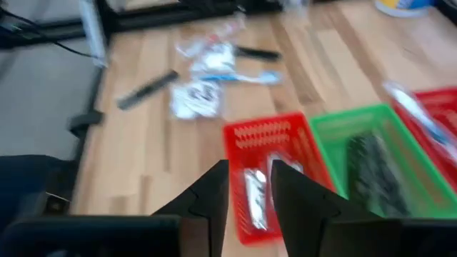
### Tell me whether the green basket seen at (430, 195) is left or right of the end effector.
right

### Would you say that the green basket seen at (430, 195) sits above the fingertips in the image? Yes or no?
no

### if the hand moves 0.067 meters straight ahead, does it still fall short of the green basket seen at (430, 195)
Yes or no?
yes

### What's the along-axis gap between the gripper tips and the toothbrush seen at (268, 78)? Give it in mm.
338 millimeters

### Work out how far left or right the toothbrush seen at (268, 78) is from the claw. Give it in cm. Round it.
6 centimeters right

